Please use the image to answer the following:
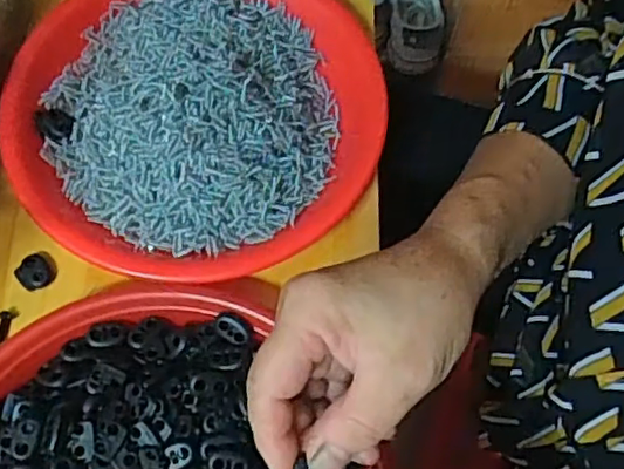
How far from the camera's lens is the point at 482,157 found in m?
0.35

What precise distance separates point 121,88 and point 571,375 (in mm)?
294

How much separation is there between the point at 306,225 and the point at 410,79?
66.4cm

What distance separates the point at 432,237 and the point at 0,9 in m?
0.32

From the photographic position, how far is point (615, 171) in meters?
0.29

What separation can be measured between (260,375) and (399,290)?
0.06m

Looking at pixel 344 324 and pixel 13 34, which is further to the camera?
pixel 13 34

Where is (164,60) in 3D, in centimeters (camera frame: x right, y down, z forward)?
(-8.9, -10.4, 42.5)

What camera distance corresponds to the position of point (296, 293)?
27.6cm

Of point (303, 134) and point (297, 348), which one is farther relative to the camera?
point (303, 134)

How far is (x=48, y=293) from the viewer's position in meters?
0.40

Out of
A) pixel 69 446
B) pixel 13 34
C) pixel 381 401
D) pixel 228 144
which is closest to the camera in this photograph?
pixel 381 401

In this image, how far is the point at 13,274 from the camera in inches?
15.98

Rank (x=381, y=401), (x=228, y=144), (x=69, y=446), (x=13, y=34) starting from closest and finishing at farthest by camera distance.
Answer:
(x=381, y=401) < (x=69, y=446) < (x=228, y=144) < (x=13, y=34)

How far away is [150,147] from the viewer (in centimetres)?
39.3

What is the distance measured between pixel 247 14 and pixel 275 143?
0.11 meters

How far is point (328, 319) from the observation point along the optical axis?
0.27m

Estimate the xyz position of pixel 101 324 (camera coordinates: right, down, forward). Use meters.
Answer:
(-0.114, 0.048, 0.379)

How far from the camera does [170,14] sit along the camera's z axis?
0.46 metres

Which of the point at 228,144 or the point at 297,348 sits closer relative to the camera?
the point at 297,348

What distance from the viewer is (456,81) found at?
1.01 metres

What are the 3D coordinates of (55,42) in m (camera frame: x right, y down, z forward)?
(-0.166, -0.124, 0.456)

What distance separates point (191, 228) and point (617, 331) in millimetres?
227
